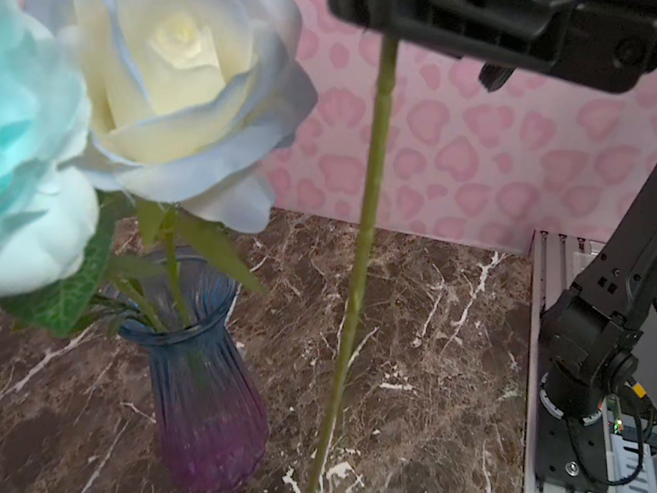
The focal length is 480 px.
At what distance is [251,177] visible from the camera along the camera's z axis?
145 mm

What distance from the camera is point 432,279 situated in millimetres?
714

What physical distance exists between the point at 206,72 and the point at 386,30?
6.3 cm

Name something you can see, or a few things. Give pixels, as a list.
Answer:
- blue-purple glass vase (209, 394)

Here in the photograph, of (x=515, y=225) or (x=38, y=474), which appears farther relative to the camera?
(x=515, y=225)

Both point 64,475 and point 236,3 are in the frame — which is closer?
point 236,3

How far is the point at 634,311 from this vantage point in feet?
1.34

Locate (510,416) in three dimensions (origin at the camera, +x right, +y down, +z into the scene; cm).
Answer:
(21.0, 18.3, 53.3)

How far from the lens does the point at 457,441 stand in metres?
0.51

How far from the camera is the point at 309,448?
0.52 meters

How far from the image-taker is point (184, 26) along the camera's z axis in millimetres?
135

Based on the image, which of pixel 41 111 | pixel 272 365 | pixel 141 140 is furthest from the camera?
pixel 272 365

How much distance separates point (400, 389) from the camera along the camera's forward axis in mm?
570

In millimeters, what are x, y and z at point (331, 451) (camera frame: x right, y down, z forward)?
(6, 206, 518)

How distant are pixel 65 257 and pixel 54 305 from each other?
1.7 centimetres

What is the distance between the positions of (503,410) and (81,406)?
19.21 inches

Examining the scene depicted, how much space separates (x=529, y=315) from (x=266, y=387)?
366 millimetres

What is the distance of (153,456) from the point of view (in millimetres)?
530
